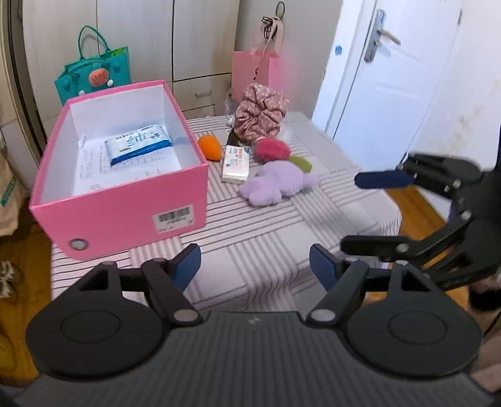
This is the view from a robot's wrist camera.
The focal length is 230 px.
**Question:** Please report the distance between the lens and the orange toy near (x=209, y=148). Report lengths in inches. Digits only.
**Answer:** 15.5

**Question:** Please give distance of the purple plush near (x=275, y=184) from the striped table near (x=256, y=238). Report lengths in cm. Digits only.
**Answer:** 8.5

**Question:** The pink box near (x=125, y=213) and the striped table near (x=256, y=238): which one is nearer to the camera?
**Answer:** pink box

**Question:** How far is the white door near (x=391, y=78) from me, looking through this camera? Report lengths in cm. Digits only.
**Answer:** 80.0

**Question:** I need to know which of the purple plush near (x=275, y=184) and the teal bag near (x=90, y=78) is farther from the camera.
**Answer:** teal bag

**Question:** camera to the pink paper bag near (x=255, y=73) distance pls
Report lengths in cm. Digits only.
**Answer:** 91.3

